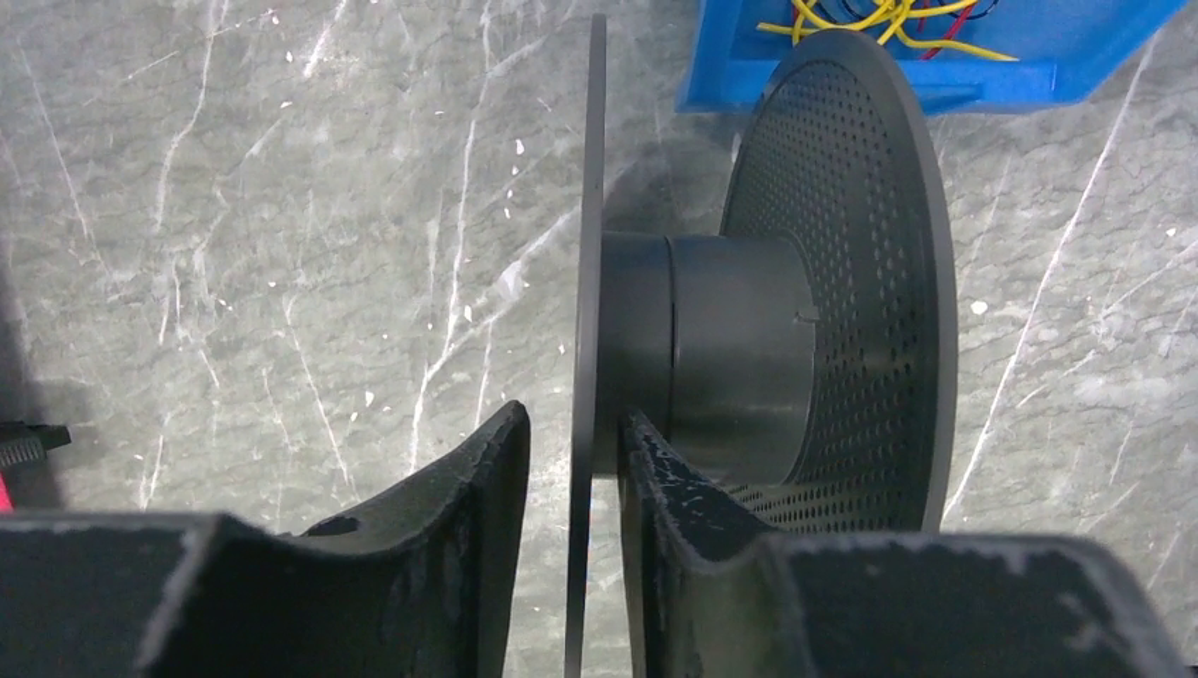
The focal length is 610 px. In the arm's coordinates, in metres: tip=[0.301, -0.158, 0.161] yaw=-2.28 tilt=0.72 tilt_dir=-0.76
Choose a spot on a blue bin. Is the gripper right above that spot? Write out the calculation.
Blue bin: pixel (1071, 38)
Where the gripper would land: (572, 414)
Offset right in the picture ≈ 0.182 m
Offset up in the picture ≈ 0.117 m
Picture right, in the arm's axes = (cos(yaw), sin(yaw)) = (cos(-2.28), sin(-2.28)) = (-0.651, -0.759)
Picture up, in the arm's axes = (-sin(yaw), cos(yaw)) = (0.759, -0.651)
Move = offset right × picture right + offset up × picture up = 0.182 × (-0.651, -0.759) + 0.117 × (0.759, -0.651) = (-0.030, -0.214) m
Target = tip + move = (0.301, -0.158) + (-0.030, -0.214) = (0.271, -0.372) m
Length of the move = √((-0.030)² + (-0.214)²) = 0.216 m
Lined up (within 0.02 m)? 0.216 ≥ 0.02, so no
